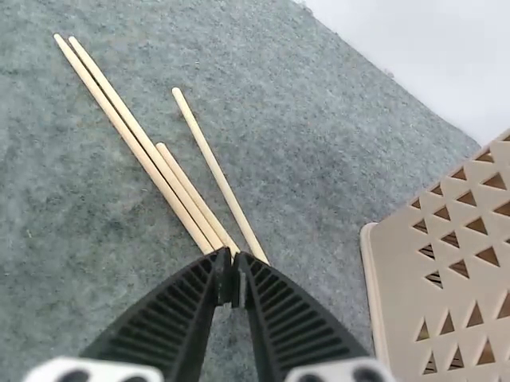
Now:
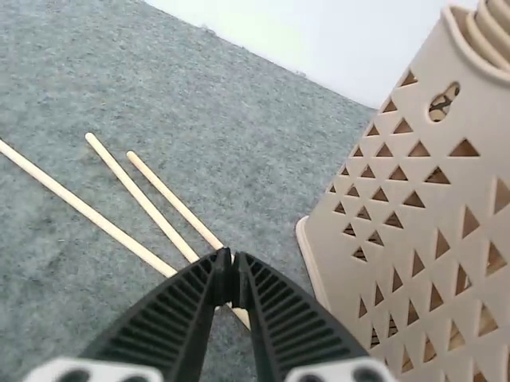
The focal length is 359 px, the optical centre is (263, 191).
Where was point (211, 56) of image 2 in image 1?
[304, 36]
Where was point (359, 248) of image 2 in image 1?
[436, 272]
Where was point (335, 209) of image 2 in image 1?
[414, 225]
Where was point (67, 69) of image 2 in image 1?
[169, 20]
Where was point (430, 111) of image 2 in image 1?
out of view
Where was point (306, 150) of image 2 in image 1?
[381, 155]
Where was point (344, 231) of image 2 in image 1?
[420, 250]
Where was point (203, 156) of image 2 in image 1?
[283, 137]
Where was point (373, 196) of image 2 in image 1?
[467, 224]
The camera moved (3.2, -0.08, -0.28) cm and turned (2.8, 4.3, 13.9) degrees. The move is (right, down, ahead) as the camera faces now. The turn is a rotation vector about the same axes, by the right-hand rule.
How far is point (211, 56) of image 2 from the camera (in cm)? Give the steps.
Same point in image 1: (304, 36)
Lens distortion: small
Without the rotation = (304, 36) rotated by (-2.8, -4.3, -13.9) degrees = (241, 55)
Disparity in x = 241 - 211 = 30 px
Pixels from centre = 241 - 263 = -22 px
Depth = (focal length × move right - pixels from centre × move ahead) / disparity = (359 × 3.2 - (-22) × (-0.28)) / 30 = (1148.8 - 6.16) / 30 = 1142.64 / 30 = 38.1 cm
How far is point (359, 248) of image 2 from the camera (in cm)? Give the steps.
Same point in image 1: (436, 272)
Lens distortion: small
Without the rotation = (436, 272) rotated by (-2.8, -4.3, -13.9) degrees = (421, 247)
Disparity in x = 421 - 359 = 62 px
Pixels from centre = 421 - 263 = 158 px
Depth = (focal length × move right - pixels from centre × move ahead) / disparity = (359 × 3.2 - 158 × (-0.28)) / 62 = (1148.8 - (-44.24)) / 62 = 1193.04 / 62 = 19.2 cm
